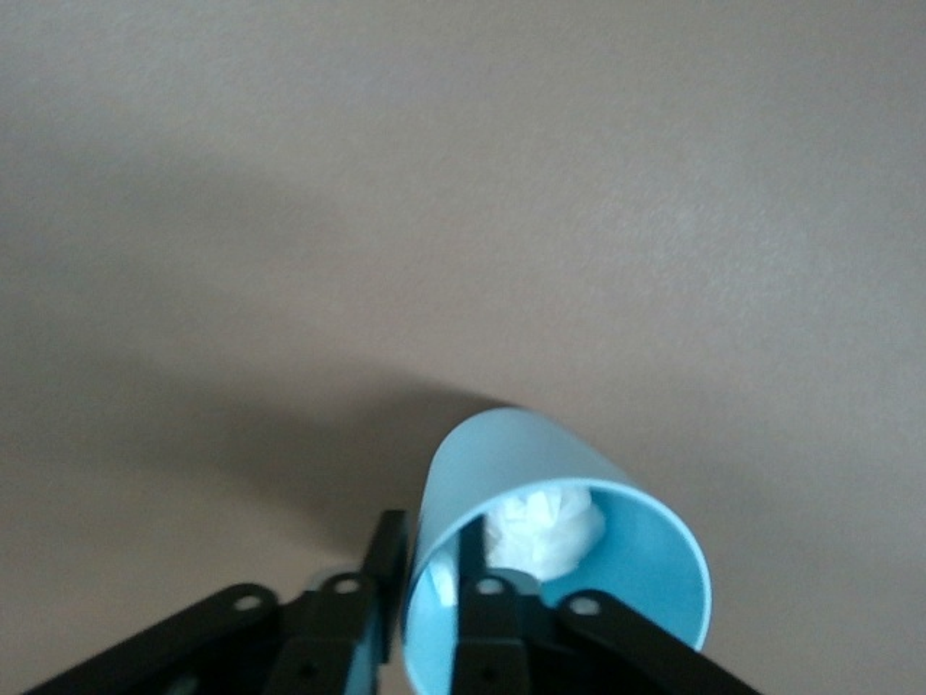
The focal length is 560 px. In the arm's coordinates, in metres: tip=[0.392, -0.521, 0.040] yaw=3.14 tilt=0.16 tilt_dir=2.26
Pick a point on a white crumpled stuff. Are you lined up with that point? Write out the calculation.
White crumpled stuff: pixel (543, 524)
Where the gripper would land: (432, 566)
Error right in the image ≈ 0.037 m
Error up in the image ≈ 0.002 m
Image right, in the arm's axes = (cos(yaw), sin(yaw)) = (cos(3.14), sin(3.14)) = (-1.000, 0.002)
Image up, in the arm's axes = (-sin(yaw), cos(yaw)) = (-0.002, -1.000)
Move = error right * image right + error up * image up = 0.037 * (-1.000, 0.002) + 0.002 * (-0.002, -1.000) = (-0.037, -0.002) m
New position = tip + move = (0.392, -0.521) + (-0.037, -0.002) = (0.355, -0.523) m
Distance to move = sqrt((-0.037)^2 + (-0.002)^2) = 0.037 m
Lined up (within 0.02 m)? 0.037 >= 0.02, so no
